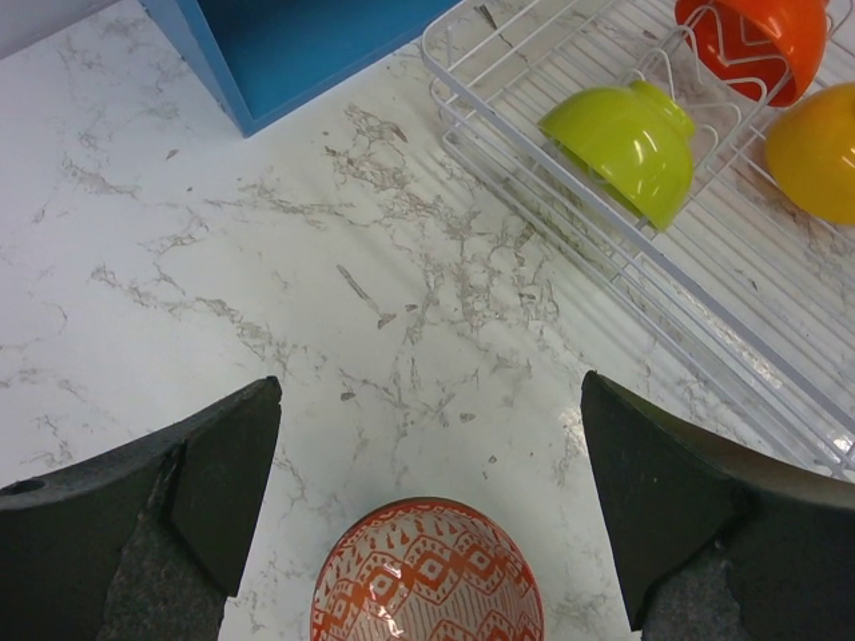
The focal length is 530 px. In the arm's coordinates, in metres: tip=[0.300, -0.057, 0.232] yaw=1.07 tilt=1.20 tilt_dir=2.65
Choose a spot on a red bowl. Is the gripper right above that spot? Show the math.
Red bowl: at (425, 568)
Spot straight below the gripper: (437, 453)
Gap right in the picture ≈ -0.006 m
Gap up in the picture ≈ -0.070 m
Picture right, in the arm's axes = (cos(yaw), sin(yaw)) = (cos(1.07), sin(1.07)) = (0.480, 0.877)
Picture up, in the arm's axes = (-sin(yaw), cos(yaw)) = (-0.877, 0.480)
Move = gap right · picture right + gap up · picture up = -0.006 · (0.480, 0.877) + (-0.070) · (-0.877, 0.480) = (0.059, -0.039) m
Goal = tip + move = (0.300, -0.057) + (0.059, -0.039) = (0.359, -0.096) m
Distance to move = √(0.059² + (-0.039)²) = 0.071 m
Lined up (within 0.02 m)? 0.071 ≥ 0.02, so no
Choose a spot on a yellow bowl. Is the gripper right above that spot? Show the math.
Yellow bowl: at (811, 139)
Spot straight below the gripper: (437, 453)
Gap right in the picture ≈ 0.272 m
Gap up in the picture ≈ 0.213 m
Picture right, in the arm's axes = (cos(yaw), sin(yaw)) = (cos(1.07), sin(1.07)) = (0.480, 0.877)
Picture up, in the arm's axes = (-sin(yaw), cos(yaw)) = (-0.877, 0.480)
Move = gap right · picture right + gap up · picture up = 0.272 · (0.480, 0.877) + 0.213 · (-0.877, 0.480) = (-0.056, 0.341) m
Goal = tip + move = (0.300, -0.057) + (-0.056, 0.341) = (0.244, 0.284) m
Distance to move = √((-0.056)² + 0.341²) = 0.346 m
Lined up (within 0.02 m)? 0.346 ≥ 0.02, so no
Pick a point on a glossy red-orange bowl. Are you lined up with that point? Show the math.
Glossy red-orange bowl: at (779, 32)
Spot straight below the gripper: (437, 453)
Gap right in the picture ≈ 0.216 m
Gap up in the picture ≈ 0.244 m
Picture right, in the arm's axes = (cos(yaw), sin(yaw)) = (cos(1.07), sin(1.07)) = (0.480, 0.877)
Picture up, in the arm's axes = (-sin(yaw), cos(yaw)) = (-0.877, 0.480)
Move = gap right · picture right + gap up · picture up = 0.216 · (0.480, 0.877) + 0.244 · (-0.877, 0.480) = (-0.110, 0.307) m
Goal = tip + move = (0.300, -0.057) + (-0.110, 0.307) = (0.190, 0.250) m
Distance to move = √((-0.110)² + 0.307²) = 0.326 m
Lined up (within 0.02 m)? 0.326 ≥ 0.02, so no
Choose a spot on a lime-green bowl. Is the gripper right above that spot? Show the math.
Lime-green bowl: at (628, 134)
Spot straight below the gripper: (437, 453)
Gap right in the picture ≈ 0.114 m
Gap up in the picture ≈ 0.169 m
Picture right, in the arm's axes = (cos(yaw), sin(yaw)) = (cos(1.07), sin(1.07)) = (0.480, 0.877)
Picture up, in the arm's axes = (-sin(yaw), cos(yaw)) = (-0.877, 0.480)
Move = gap right · picture right + gap up · picture up = 0.114 · (0.480, 0.877) + 0.169 · (-0.877, 0.480) = (-0.093, 0.181) m
Goal = tip + move = (0.300, -0.057) + (-0.093, 0.181) = (0.207, 0.124) m
Distance to move = √((-0.093)² + 0.181²) = 0.203 m
Lined up (within 0.02 m)? 0.203 ≥ 0.02, so no
